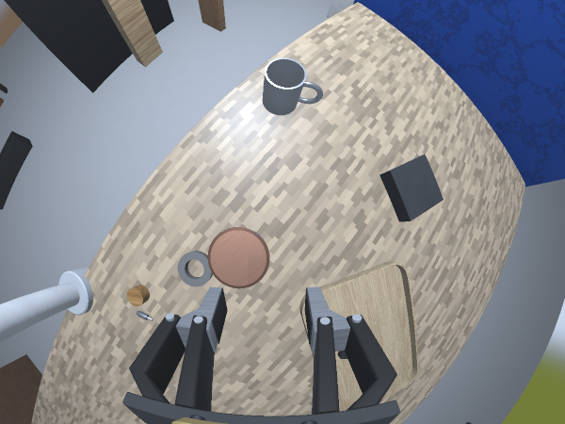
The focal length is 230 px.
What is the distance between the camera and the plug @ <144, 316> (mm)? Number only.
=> 331
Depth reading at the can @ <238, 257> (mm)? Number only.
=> 264
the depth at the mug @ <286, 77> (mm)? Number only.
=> 369
